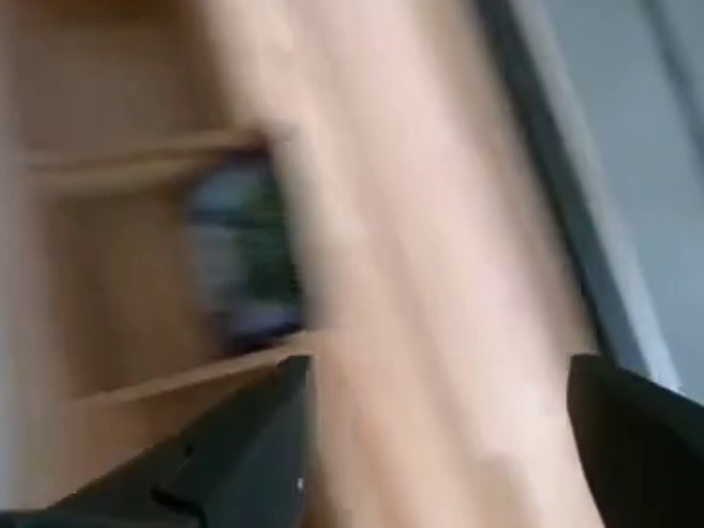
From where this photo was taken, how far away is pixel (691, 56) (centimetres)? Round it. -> It's 159 centimetres away.
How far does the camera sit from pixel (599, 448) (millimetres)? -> Approximately 90 millimetres.
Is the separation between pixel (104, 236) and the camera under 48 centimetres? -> yes
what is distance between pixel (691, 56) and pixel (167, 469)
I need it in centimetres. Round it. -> Roughly 188 centimetres in a straight line.
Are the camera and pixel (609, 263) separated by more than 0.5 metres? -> no
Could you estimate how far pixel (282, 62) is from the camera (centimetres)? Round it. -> Roughly 29 centimetres.
